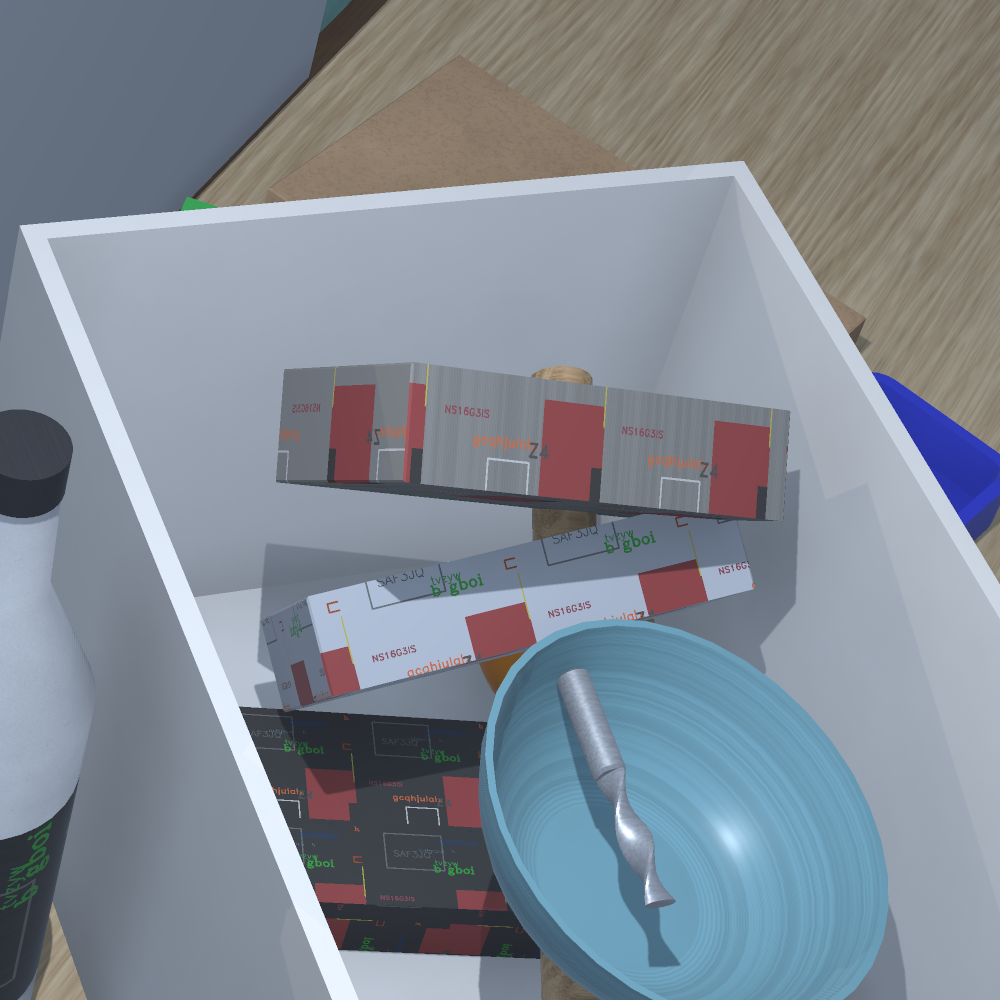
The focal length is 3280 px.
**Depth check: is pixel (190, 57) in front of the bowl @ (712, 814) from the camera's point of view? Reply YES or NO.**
NO.

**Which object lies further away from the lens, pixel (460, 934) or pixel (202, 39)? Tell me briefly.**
That would be pixel (202, 39).

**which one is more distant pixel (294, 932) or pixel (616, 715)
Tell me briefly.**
It would be pixel (616, 715).

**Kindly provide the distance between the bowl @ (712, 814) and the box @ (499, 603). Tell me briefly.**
Roughly 0.11 m.

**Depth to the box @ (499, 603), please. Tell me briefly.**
I'd say 1.23 m.

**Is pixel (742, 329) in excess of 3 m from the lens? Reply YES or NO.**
NO.

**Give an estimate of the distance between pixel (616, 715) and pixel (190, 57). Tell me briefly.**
I'd say 1.31 m.

